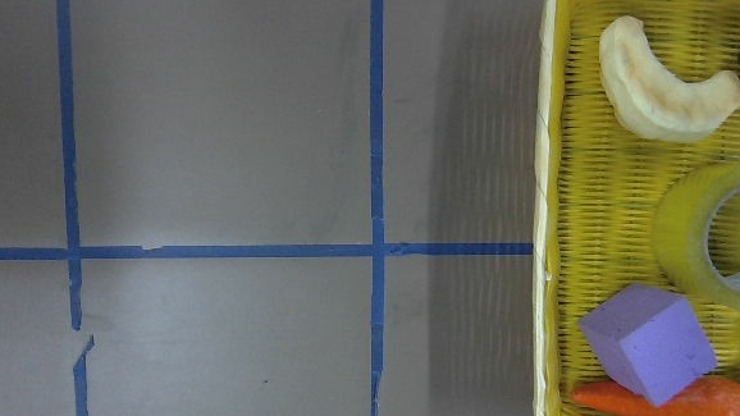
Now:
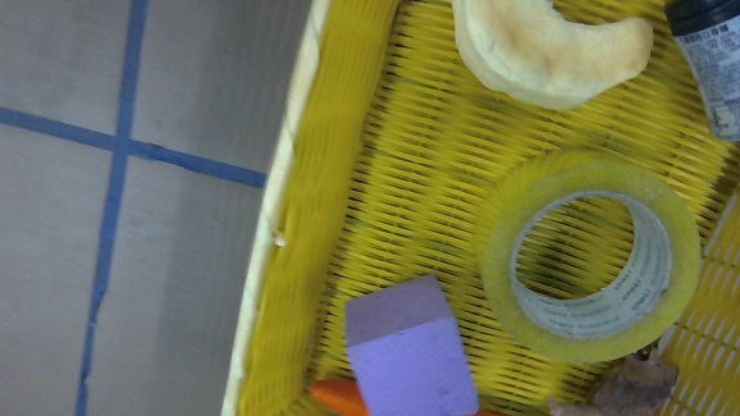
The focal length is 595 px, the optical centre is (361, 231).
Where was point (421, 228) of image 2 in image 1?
[614, 251]
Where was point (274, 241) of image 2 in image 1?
[545, 277]
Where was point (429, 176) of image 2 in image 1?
[610, 211]
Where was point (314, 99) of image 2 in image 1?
[549, 172]
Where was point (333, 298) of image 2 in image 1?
[565, 322]
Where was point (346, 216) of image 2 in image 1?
[561, 257]
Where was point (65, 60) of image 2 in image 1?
[328, 199]
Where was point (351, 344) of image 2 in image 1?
[620, 339]
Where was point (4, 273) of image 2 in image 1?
[297, 378]
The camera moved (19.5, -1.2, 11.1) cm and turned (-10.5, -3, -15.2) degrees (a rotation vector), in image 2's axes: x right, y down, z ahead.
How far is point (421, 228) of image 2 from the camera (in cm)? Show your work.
Match in image 1: (614, 251)
Lens distortion: small
With the camera's turn undone = (614, 251) rotated by (10.5, 3, 15.2) degrees = (651, 214)
Parallax in x = 651 - 421 = 230 px
Pixels from centre = 651 - 361 = 290 px
Depth = (focal length * move right - pixels from centre * move ahead) / parallax = (595 * 19.5 - 290 * 11.1) / 230 = (11602.5 - 3219) / 230 = 8383.5 / 230 = 36.5 cm
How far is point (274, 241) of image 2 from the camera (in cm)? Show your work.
Match in image 1: (545, 277)
Lens distortion: small
With the camera's turn undone = (545, 277) rotated by (10.5, 3, 15.2) degrees = (574, 220)
Parallax in x = 574 - 274 = 300 px
Pixels from centre = 574 - 361 = 213 px
Depth = (focal length * move right - pixels from centre * move ahead) / parallax = (595 * 19.5 - 213 * 11.1) / 300 = (11602.5 - 2364.3) / 300 = 9238.2 / 300 = 30.8 cm
